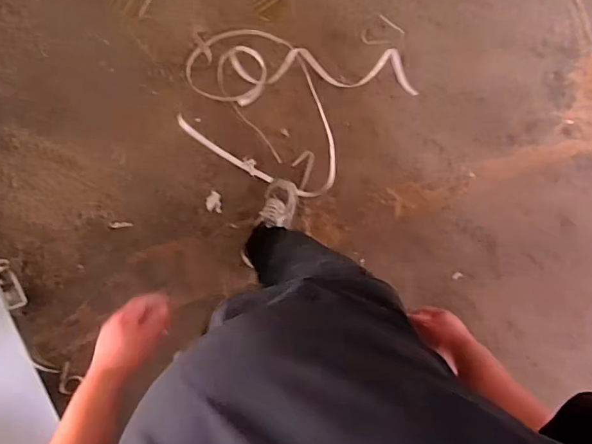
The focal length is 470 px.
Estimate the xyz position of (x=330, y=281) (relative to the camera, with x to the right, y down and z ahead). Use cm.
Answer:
(4.7, 8.3, 64.9)

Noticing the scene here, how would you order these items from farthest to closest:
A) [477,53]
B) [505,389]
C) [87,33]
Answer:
1. [477,53]
2. [87,33]
3. [505,389]

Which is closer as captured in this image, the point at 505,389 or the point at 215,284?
the point at 505,389

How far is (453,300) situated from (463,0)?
3.442 feet

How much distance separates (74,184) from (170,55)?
0.509m

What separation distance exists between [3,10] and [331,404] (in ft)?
5.578

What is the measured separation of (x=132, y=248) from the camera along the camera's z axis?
1.505 metres

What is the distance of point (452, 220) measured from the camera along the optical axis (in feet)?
5.196

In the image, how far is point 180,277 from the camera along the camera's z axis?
1.498m

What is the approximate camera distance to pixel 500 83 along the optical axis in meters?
1.610

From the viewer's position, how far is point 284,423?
0.270 metres

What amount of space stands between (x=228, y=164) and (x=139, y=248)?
394mm

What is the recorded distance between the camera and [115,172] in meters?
1.496

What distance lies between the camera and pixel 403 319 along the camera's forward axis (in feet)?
1.906

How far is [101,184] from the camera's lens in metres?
1.494

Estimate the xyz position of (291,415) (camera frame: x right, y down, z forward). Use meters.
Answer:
(-0.003, 0.113, 0.274)

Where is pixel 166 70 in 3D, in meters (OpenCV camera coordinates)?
(-0.409, -0.478, 1.467)

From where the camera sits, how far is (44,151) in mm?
1485

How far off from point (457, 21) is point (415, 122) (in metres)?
0.413

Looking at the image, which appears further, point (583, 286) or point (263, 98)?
point (583, 286)

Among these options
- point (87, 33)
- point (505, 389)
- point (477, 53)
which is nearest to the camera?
point (505, 389)

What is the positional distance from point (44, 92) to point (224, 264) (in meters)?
0.790

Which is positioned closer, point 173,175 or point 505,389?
point 505,389
